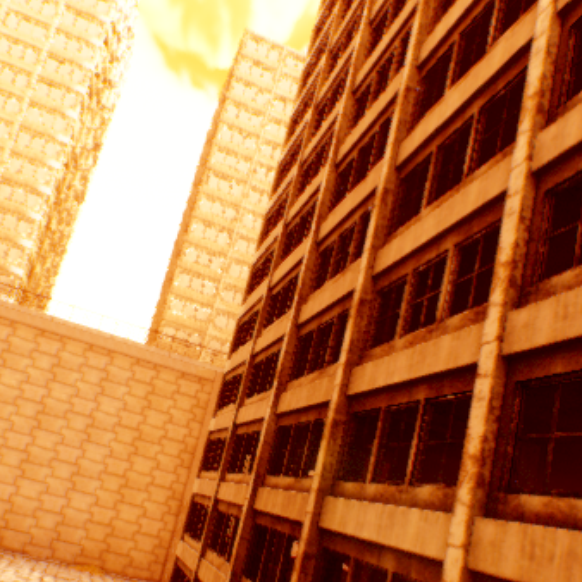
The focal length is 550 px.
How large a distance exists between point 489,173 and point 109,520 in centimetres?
4052

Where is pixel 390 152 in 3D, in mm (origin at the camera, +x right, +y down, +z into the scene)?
(2411, -3353, 15205)

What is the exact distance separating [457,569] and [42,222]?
57528mm

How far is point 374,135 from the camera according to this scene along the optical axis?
18111mm

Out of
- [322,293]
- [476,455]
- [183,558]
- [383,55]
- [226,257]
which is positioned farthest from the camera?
[226,257]

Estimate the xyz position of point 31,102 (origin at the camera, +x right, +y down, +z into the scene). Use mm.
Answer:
(-27017, -19039, 58620)

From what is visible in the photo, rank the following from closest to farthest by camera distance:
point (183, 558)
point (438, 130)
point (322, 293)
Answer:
point (438, 130)
point (322, 293)
point (183, 558)

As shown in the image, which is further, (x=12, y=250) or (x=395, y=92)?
(x=12, y=250)

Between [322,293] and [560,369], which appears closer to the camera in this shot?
[560,369]

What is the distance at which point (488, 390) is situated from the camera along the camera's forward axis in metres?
8.08

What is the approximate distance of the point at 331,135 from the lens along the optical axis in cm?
2331

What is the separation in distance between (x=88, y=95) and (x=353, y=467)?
207 feet

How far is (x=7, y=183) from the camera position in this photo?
55.2m

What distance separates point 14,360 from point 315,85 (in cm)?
3038

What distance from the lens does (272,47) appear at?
7122 cm

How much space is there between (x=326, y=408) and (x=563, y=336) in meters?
7.36

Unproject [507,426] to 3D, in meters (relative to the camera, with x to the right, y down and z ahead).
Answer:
(2.95, 1.91, 7.75)

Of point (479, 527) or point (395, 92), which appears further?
point (395, 92)

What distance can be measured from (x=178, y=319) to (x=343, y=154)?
40176 mm

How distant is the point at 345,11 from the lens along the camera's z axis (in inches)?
1150

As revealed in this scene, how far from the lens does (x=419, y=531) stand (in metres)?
8.30

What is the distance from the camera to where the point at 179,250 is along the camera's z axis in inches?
2454

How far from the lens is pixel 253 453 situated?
18.4 meters
